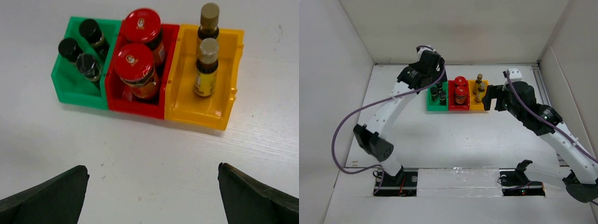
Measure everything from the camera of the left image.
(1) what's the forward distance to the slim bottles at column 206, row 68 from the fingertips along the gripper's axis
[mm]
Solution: ~240 millimeters.
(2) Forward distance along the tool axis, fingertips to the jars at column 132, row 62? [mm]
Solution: ~246 millimeters.
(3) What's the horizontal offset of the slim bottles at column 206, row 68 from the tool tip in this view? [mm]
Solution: 81 millimeters to the right.
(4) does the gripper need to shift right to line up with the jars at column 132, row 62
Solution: No.
